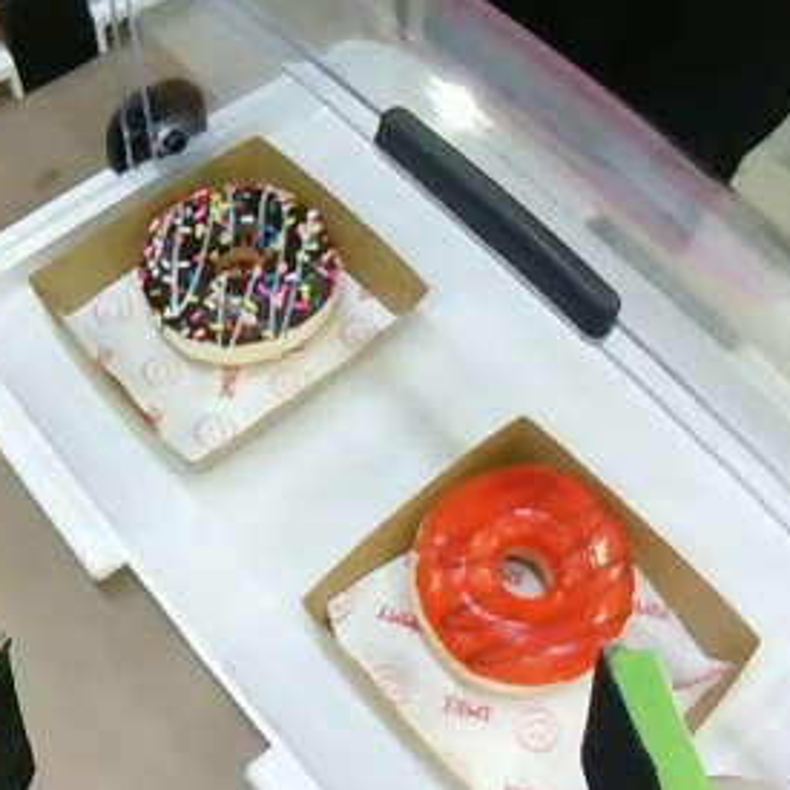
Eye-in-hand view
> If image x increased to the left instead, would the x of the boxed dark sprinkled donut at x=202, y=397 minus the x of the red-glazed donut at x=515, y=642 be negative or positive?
Positive
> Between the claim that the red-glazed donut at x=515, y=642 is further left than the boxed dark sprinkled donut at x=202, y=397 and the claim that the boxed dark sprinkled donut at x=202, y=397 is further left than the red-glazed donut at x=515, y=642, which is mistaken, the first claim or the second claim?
The first claim
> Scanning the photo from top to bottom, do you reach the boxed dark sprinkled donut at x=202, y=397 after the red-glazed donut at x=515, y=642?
No
